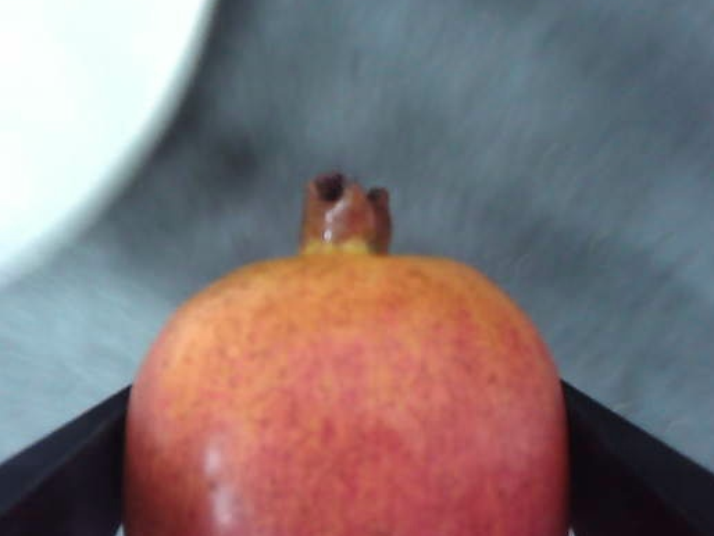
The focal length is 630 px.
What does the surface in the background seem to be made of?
It looks like a soft, slightly fuzzy fabric.
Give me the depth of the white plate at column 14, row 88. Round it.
Around 16 cm.
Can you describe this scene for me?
A reddish-orange pomegranate with its crown pointing up fills the lower middle of the view, with dark gripper parts on either side of it. Behind it is a blurry grey-blue surface that looks like cloth. A smooth white object with a curved edge, possibly a plate, sits in the upper left corner.
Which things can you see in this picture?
I can see a pomegranate, a curved white object that may be a plate, a grey-blue cloth-like surface and the dark parts of a gripper.
